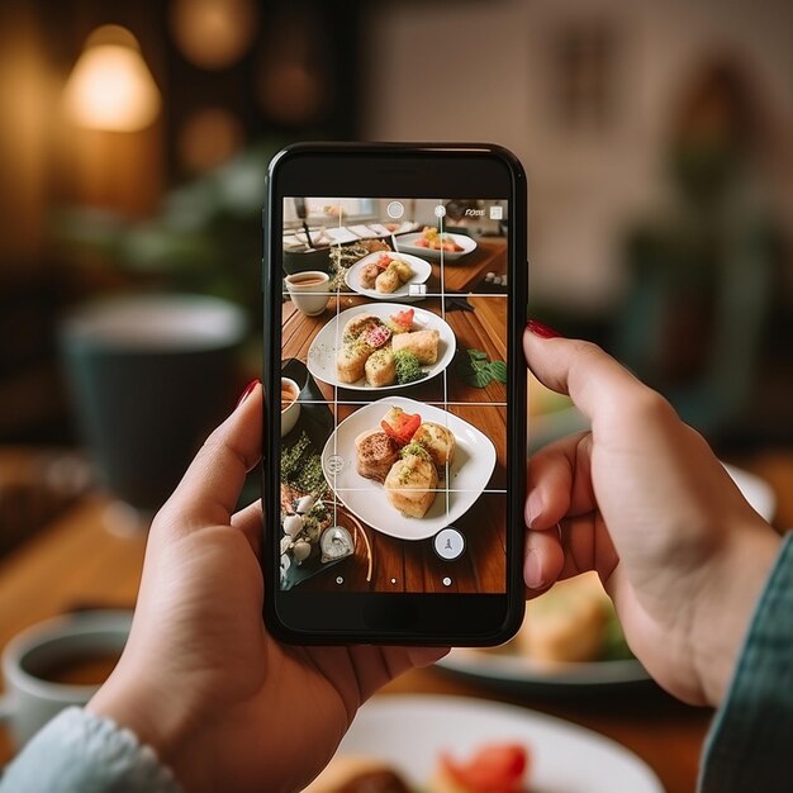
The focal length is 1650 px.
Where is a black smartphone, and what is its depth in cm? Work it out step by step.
Pixel: (395, 394)
Edges: (392, 641), (395, 143)
Apparent size = √((395 - 392)² + (641 - 143)²) = 498 px
Actual size ≈ 14.4 cm
Depth = focal length × actual size / apparent size = 1650 × 14.4 / 498 = 47.7 cm
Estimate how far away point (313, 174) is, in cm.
48.1
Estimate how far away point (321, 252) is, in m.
0.476
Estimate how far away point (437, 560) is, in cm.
47.8
